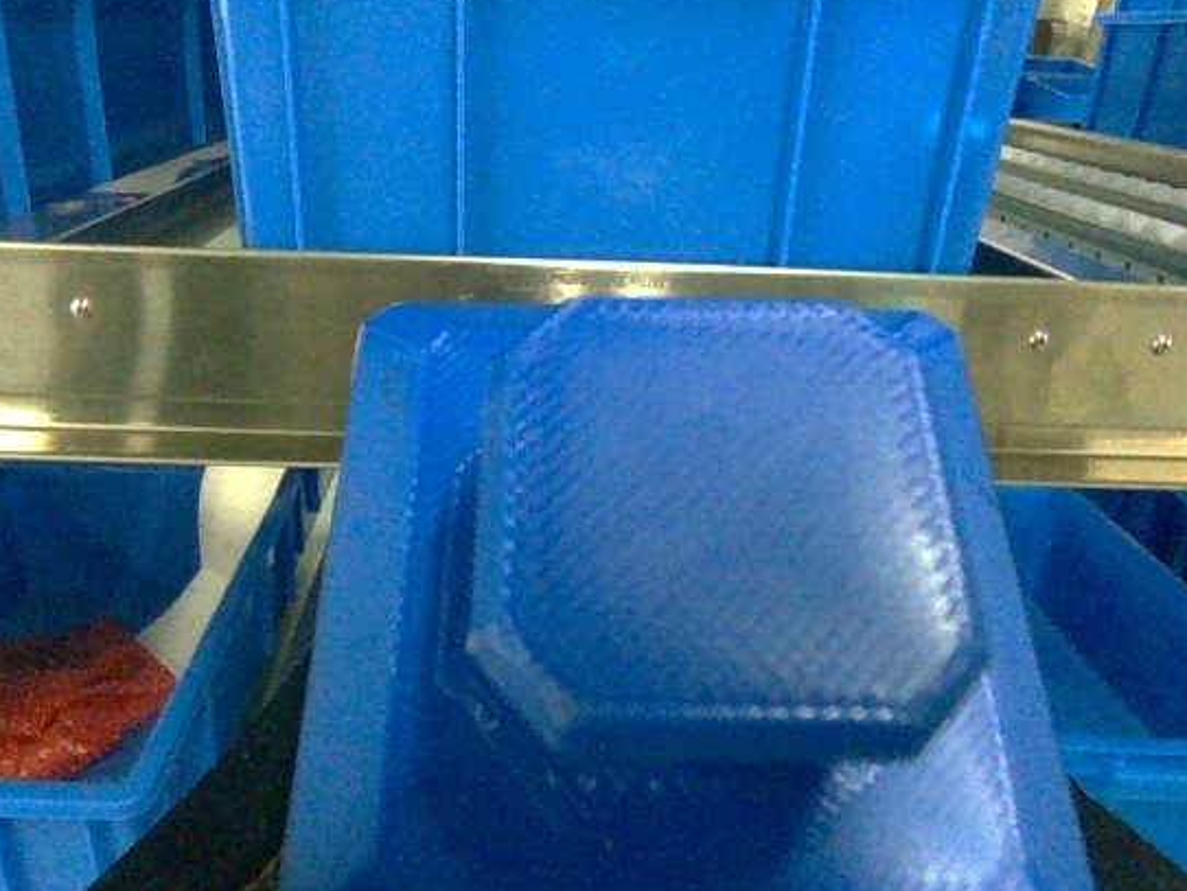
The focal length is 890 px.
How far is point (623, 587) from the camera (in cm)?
6.7
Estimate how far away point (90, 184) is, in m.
0.477
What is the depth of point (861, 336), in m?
0.073
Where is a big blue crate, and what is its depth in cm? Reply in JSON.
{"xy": [513, 53], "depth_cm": 33.3}
